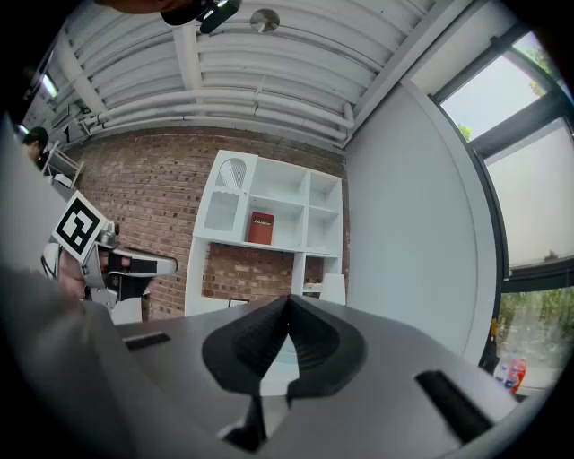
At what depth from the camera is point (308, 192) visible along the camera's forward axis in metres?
1.00

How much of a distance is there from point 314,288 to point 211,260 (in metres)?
0.84

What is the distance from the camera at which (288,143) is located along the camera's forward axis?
56.90 inches

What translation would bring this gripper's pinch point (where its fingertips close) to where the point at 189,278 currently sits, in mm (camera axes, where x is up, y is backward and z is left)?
(-244, -575, 595)

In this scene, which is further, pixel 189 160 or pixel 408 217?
pixel 189 160

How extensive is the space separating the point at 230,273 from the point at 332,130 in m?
1.72

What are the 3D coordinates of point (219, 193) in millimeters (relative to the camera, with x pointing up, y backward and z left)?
(235, -816, 462)

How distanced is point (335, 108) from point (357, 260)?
177.6 cm

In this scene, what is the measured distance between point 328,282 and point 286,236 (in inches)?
20.96

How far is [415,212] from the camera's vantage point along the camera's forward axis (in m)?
0.69

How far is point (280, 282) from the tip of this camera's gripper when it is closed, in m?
1.08

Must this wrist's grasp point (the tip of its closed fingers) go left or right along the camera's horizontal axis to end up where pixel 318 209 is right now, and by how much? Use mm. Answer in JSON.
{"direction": "right", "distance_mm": 223}

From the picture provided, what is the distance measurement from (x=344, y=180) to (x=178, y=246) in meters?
1.87

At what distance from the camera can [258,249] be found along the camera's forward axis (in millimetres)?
1120

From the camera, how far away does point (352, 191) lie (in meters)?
1.45

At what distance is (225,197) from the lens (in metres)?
0.82

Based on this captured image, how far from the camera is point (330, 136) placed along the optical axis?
4.541ft

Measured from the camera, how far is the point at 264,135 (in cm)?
139.2

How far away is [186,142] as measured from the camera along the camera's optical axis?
114.0 cm

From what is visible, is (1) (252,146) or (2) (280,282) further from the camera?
(1) (252,146)

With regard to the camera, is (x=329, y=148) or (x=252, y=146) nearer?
(x=252, y=146)

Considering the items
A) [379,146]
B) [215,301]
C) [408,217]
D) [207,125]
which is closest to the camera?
[408,217]

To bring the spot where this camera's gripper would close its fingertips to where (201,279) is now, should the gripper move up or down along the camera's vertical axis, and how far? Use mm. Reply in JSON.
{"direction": "down", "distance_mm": 322}

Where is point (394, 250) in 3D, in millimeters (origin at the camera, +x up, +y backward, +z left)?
(-155, -824, -746)

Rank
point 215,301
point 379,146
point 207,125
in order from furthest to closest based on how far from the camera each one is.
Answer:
point 207,125 → point 379,146 → point 215,301

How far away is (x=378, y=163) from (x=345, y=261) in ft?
3.29

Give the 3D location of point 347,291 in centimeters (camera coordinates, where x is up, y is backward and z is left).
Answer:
(-62.6, -122.0, -57.4)
